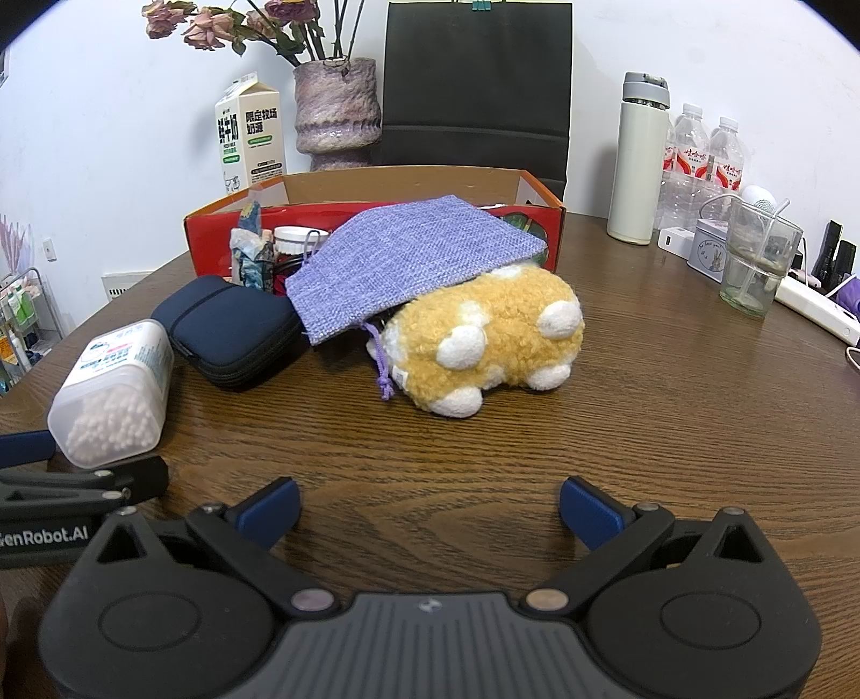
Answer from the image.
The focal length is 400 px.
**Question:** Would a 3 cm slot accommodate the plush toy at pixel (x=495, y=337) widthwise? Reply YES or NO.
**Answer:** NO

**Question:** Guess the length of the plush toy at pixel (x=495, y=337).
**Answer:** approx. 9.6 cm

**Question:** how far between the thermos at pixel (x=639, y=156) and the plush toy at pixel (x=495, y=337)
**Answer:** approx. 41.3 cm

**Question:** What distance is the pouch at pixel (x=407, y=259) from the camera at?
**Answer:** approx. 20.9 cm

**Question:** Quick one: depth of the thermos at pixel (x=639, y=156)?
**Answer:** approx. 39.1 cm

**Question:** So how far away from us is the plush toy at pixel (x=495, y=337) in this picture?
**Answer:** approx. 17.7 cm

